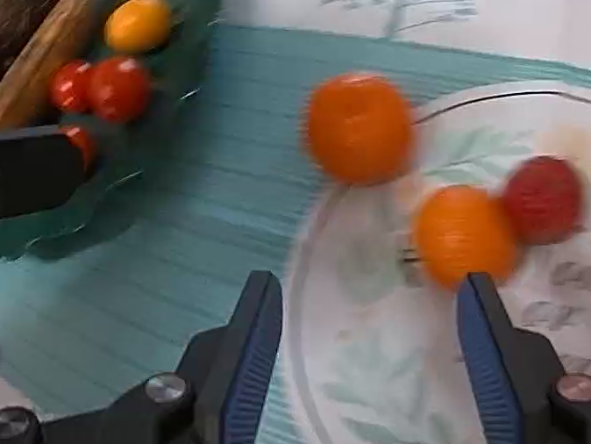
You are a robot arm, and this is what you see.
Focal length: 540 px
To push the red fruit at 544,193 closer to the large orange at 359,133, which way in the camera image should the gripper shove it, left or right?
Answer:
Left
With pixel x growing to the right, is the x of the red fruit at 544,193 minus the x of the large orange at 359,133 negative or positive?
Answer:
Positive
